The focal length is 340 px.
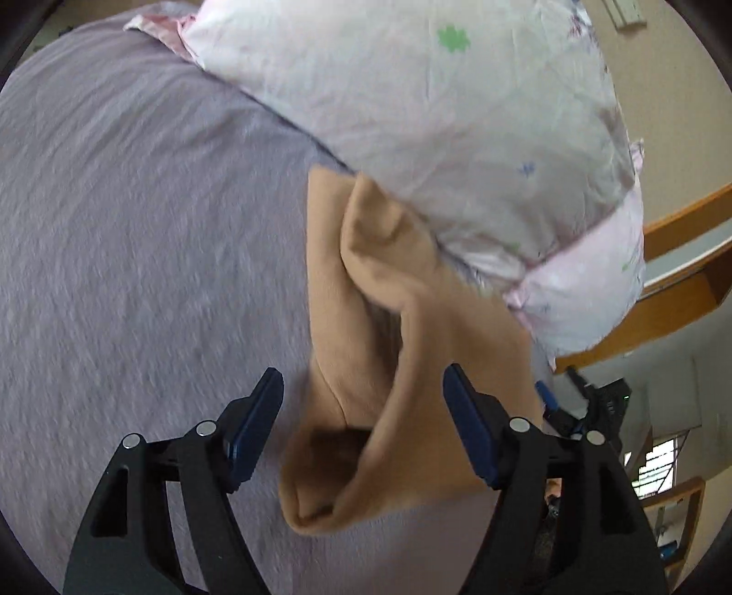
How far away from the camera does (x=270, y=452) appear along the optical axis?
0.130 m

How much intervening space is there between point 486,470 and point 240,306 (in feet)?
0.419

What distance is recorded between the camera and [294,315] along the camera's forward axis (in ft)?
0.555

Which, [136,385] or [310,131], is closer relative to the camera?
[136,385]

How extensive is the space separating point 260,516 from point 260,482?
0.016 meters

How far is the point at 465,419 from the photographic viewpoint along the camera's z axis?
8.8 centimetres

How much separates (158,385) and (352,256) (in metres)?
0.119

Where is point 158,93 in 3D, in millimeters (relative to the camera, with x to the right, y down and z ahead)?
(-142, -145, 146)

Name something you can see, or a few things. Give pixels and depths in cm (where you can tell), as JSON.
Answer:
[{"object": "lilac bedsheet", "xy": [137, 229], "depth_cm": 12.0}, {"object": "white flowered pillow", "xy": [457, 114]}, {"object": "wooden shelf", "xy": [677, 293]}, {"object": "small tan garment", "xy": [366, 329]}]

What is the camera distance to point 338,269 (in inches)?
6.95

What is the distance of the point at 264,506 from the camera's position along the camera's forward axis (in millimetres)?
116

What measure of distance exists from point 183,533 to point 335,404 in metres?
0.096

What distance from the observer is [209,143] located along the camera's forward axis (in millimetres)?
167

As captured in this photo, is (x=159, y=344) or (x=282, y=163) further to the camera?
(x=282, y=163)

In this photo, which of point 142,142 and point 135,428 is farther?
point 142,142

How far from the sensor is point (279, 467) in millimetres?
129

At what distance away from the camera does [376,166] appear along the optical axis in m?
0.244

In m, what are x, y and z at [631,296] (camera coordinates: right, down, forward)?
(0.514, -0.020, 0.470)
